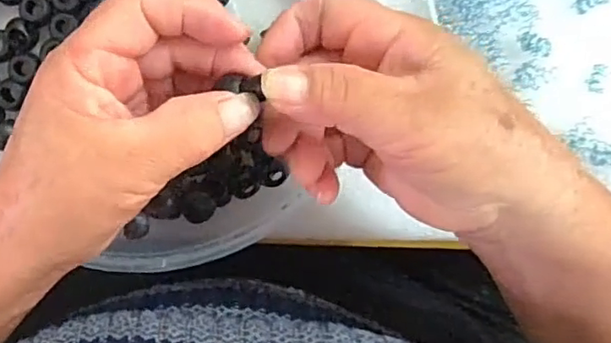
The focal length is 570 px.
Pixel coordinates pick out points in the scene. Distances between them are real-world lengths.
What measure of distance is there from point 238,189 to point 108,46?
0.13 metres

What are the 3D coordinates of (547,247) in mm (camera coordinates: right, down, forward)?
(82, 25, 230)

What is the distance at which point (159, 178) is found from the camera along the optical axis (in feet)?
0.60

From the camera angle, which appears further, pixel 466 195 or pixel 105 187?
pixel 466 195

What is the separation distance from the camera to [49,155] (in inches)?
6.93

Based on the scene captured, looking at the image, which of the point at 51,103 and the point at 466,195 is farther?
the point at 466,195

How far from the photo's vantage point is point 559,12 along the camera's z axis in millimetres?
312

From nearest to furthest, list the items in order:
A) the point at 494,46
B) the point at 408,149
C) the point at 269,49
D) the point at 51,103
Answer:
the point at 51,103 < the point at 408,149 < the point at 269,49 < the point at 494,46

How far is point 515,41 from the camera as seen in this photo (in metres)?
0.31

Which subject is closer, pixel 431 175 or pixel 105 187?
pixel 105 187

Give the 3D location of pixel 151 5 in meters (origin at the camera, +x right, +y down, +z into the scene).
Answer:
(-0.052, -0.057, 0.185)

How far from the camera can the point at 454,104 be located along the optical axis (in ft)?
0.65

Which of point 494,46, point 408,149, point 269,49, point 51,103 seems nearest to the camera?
point 51,103

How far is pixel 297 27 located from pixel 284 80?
0.133 ft

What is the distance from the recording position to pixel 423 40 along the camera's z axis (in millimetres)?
210

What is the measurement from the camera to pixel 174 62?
205 mm

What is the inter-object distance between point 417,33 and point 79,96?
0.12 m

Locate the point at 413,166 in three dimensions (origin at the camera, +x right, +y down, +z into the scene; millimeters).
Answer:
(34, -3, 202)

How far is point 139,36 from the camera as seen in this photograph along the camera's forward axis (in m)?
0.19

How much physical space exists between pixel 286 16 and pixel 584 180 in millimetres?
120

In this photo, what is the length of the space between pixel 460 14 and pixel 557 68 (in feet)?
0.18

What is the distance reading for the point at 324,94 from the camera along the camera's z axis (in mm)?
194
